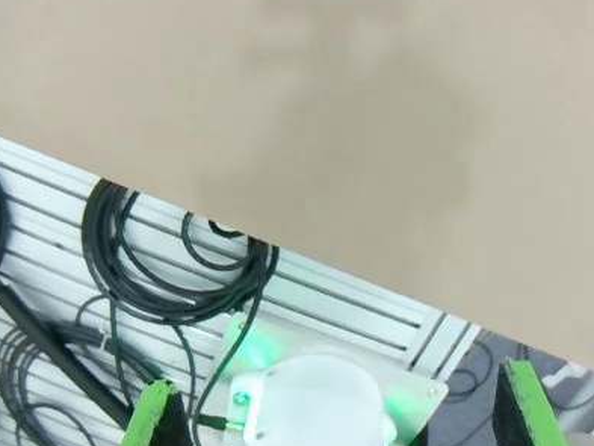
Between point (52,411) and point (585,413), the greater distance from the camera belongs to point (585,413).
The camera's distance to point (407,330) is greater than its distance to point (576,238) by 199 millimetres.
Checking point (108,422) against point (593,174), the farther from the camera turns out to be point (108,422).
